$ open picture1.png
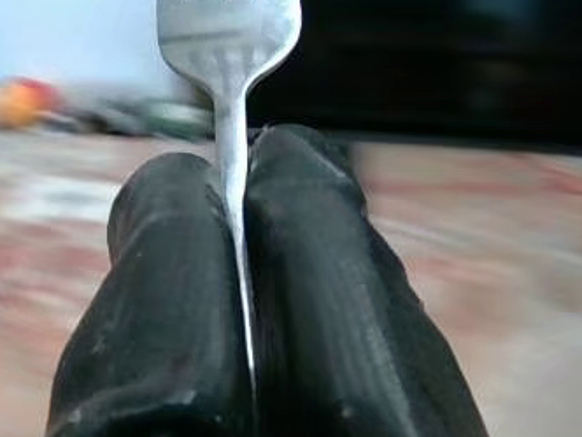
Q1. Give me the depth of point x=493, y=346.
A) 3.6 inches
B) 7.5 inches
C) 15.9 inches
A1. C

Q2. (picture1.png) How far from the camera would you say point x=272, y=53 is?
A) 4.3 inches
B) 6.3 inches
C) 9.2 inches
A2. A

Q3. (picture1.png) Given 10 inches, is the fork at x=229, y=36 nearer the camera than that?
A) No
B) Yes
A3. B

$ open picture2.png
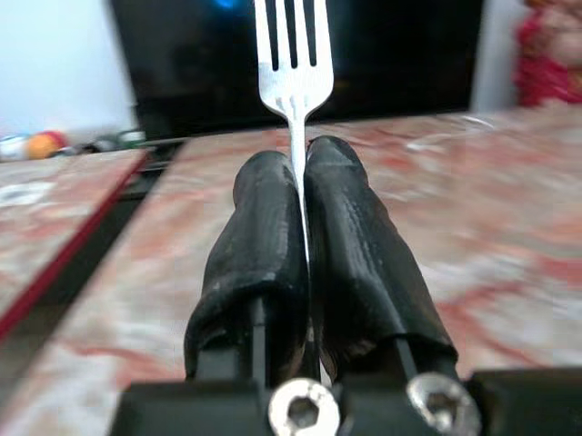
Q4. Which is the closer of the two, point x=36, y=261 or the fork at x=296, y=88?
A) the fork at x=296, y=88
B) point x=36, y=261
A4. A

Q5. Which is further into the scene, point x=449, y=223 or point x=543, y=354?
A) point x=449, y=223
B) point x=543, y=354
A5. A

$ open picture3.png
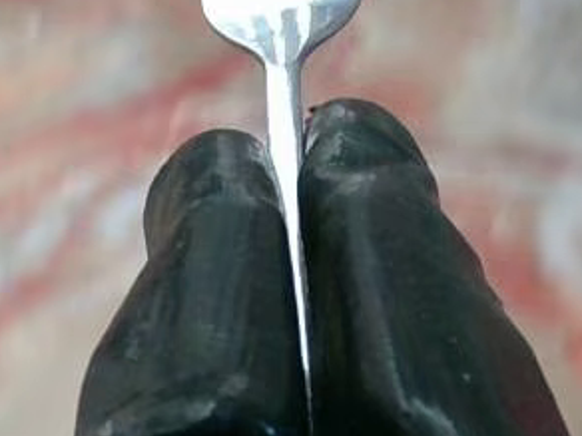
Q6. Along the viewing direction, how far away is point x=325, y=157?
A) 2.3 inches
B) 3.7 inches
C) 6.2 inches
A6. B

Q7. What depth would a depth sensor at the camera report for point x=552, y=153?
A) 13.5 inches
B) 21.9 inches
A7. A

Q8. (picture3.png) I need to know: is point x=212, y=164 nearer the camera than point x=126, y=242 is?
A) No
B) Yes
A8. B

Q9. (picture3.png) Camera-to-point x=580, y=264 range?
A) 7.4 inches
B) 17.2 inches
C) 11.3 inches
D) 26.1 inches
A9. C

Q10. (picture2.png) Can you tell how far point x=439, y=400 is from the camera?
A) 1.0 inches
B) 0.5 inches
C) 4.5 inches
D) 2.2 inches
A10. D

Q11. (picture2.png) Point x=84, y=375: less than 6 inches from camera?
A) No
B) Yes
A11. A

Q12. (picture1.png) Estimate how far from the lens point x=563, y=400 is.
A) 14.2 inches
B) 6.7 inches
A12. A

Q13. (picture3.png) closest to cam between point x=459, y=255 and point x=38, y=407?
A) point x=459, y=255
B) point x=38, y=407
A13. A

